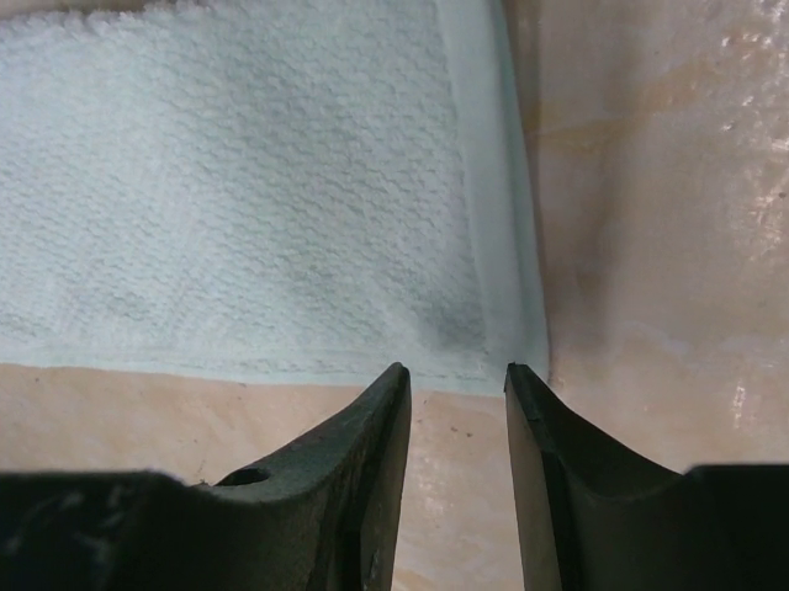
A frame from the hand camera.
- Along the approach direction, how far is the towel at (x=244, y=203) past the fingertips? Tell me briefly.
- 4.1 cm more.
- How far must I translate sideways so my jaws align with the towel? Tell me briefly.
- 6.4 cm to the left, roughly.
